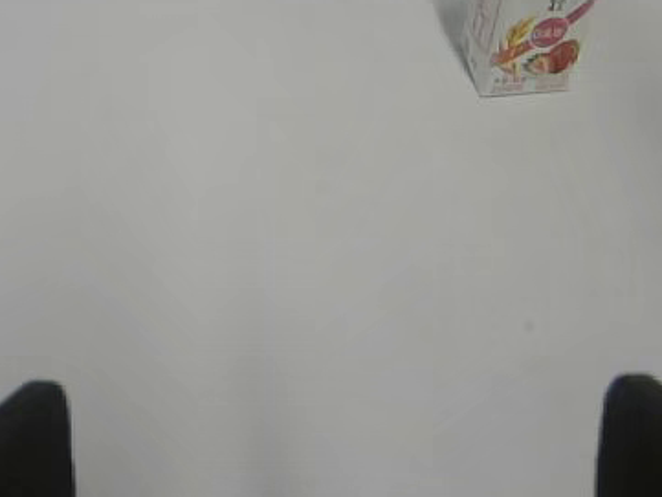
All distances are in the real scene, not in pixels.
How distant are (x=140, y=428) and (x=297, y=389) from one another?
0.199 feet

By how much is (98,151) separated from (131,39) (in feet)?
0.285

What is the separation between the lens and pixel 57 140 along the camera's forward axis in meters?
0.432

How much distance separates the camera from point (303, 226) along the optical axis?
0.404 m

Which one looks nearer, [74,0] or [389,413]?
[389,413]

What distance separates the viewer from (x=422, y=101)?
461mm

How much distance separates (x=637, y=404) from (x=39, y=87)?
407 mm

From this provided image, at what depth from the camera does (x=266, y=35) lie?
19.31 inches

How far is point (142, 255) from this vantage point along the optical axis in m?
0.390

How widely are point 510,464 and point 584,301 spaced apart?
0.084 meters

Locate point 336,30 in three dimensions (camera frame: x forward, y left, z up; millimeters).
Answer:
(497, -3, 122)

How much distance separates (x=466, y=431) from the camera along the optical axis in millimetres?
344

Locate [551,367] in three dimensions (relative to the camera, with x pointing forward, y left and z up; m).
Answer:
(0.363, -0.087, -0.047)

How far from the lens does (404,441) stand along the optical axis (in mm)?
341

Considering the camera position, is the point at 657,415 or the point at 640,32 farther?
the point at 640,32

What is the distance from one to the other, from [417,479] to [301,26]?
0.886ft

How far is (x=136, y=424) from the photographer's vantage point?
34.0 cm

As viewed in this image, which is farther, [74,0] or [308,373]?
[74,0]

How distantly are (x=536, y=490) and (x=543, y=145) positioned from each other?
0.180 meters

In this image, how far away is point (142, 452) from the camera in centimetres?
33.4

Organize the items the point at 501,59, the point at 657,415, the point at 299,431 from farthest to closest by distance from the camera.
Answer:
the point at 501,59, the point at 299,431, the point at 657,415

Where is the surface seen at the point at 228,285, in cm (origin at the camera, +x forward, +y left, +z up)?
(38.2, 4.3, -1.5)

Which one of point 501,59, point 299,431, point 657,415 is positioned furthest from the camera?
point 501,59
